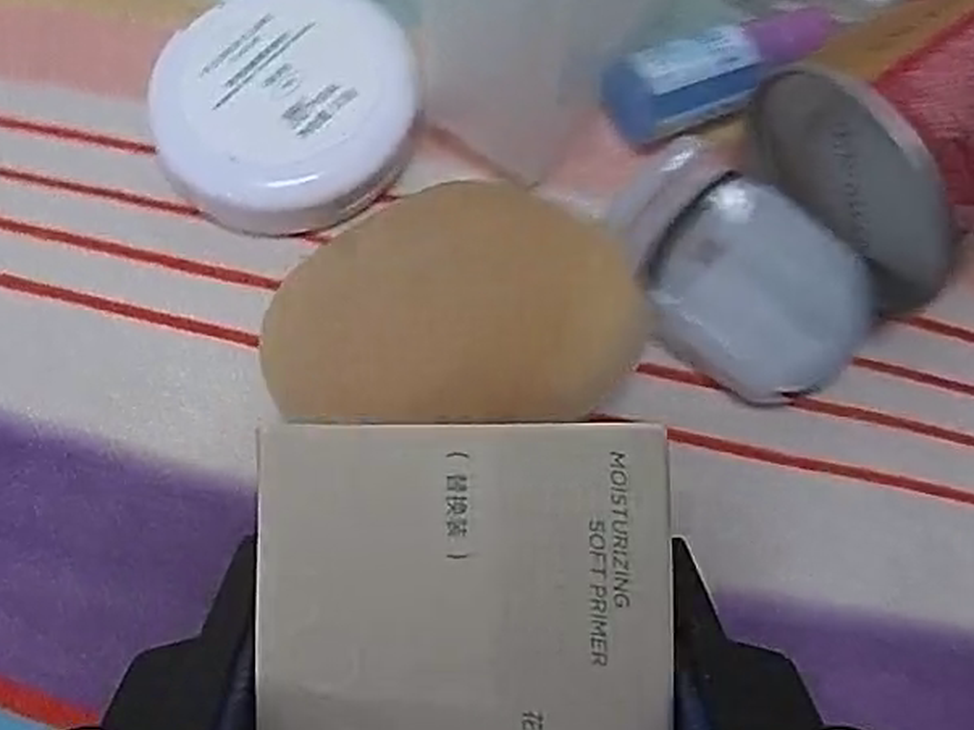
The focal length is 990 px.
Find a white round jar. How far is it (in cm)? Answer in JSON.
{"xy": [285, 105], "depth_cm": 19.4}
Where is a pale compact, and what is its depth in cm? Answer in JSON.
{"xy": [761, 285], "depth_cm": 18.6}
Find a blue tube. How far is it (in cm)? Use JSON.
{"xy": [705, 75], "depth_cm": 20.0}
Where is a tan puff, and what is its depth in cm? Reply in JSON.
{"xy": [451, 307], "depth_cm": 15.3}
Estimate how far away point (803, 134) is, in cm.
18.2
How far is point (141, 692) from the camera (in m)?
0.086
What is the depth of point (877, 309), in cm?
19.0
